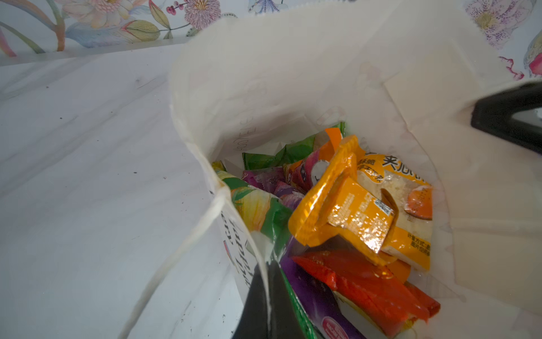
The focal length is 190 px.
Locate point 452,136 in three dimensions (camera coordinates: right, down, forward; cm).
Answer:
(12.7, -1.8, 13.0)

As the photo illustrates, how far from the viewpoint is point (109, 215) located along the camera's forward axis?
0.958 feet

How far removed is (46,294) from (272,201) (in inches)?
13.50

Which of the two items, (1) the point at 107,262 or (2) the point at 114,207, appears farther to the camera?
(2) the point at 114,207

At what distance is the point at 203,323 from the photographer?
0.279 meters

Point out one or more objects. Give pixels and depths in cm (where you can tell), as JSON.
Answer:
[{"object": "orange packet", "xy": [346, 211], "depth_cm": 11.6}, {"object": "green chip bag", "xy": [258, 205], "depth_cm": 13.0}, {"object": "red pack", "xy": [366, 287]}, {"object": "purple pack", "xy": [313, 304]}, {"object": "white cord handle", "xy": [182, 252]}]

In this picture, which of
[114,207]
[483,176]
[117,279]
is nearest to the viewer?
[483,176]

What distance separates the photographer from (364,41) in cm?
13.2

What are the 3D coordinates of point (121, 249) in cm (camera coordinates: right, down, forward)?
(-21.8, 11.8, 28.2)

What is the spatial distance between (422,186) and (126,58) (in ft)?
1.743

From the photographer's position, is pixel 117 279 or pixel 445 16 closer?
pixel 445 16

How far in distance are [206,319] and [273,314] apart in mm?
289

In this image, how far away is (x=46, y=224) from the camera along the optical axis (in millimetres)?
269

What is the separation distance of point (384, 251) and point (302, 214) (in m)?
0.065

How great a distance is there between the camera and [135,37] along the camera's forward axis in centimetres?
42.9

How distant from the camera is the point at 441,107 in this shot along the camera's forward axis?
127 mm

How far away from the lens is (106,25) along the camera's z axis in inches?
15.24

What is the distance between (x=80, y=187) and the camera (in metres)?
0.295
